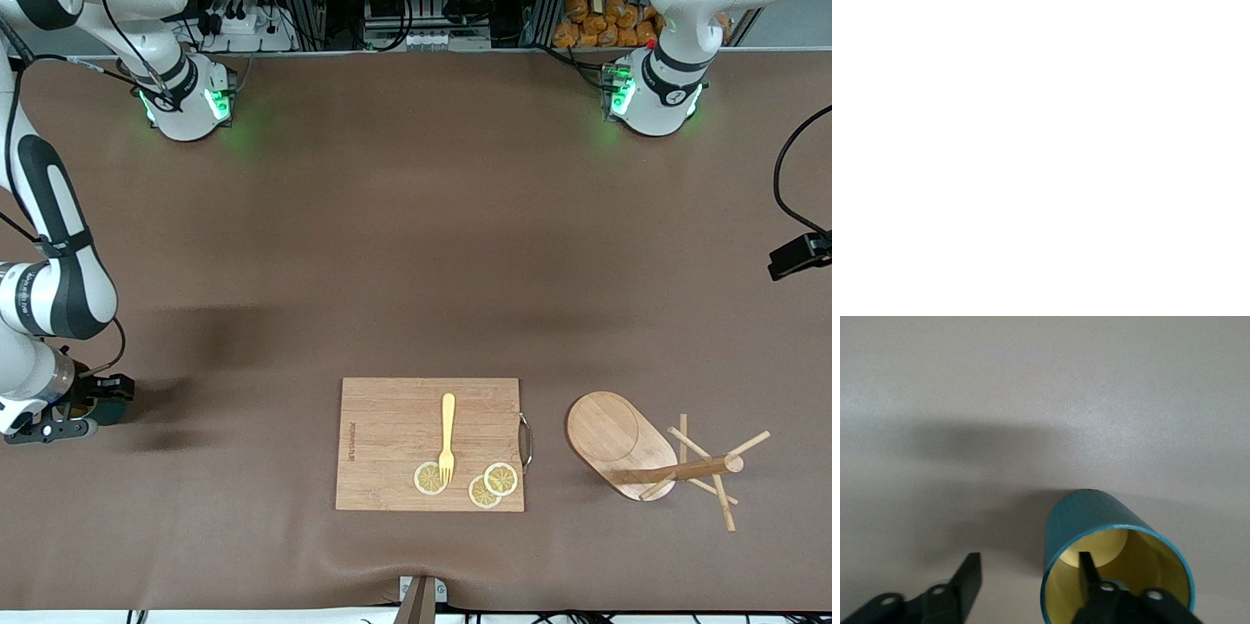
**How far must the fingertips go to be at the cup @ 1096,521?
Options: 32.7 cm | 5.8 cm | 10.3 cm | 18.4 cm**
5.8 cm

